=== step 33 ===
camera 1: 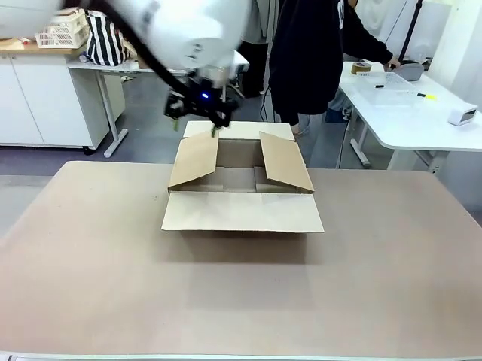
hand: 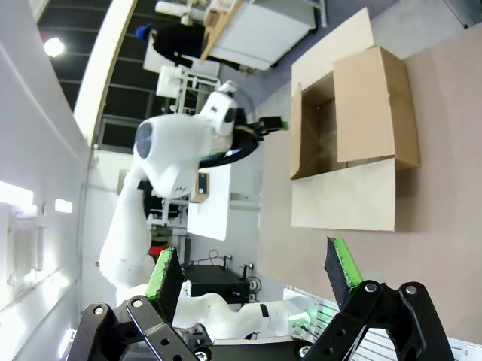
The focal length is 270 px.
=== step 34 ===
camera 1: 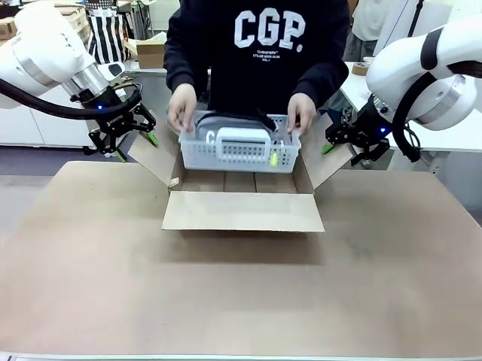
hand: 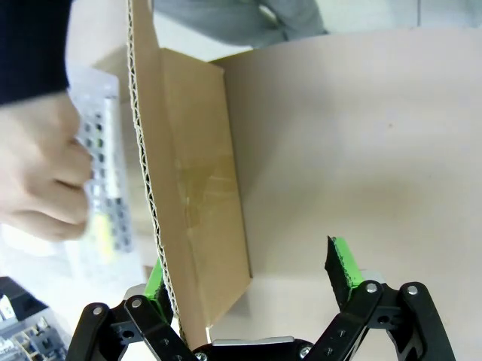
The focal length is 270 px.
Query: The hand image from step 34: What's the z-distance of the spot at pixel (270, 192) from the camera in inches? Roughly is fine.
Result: 11 in
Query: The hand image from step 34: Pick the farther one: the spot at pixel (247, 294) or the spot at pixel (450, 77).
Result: the spot at pixel (247, 294)
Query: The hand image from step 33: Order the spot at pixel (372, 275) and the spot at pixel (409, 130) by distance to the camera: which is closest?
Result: the spot at pixel (409, 130)
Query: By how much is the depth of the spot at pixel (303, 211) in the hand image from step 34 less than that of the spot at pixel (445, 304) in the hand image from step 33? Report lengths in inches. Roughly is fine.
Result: 4 in
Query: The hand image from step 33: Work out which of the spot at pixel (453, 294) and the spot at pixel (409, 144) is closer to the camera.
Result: the spot at pixel (453, 294)
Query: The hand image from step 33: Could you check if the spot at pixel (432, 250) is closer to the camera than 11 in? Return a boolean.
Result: false
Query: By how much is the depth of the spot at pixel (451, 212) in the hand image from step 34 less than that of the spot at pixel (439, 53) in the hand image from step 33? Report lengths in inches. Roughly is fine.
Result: 9 in
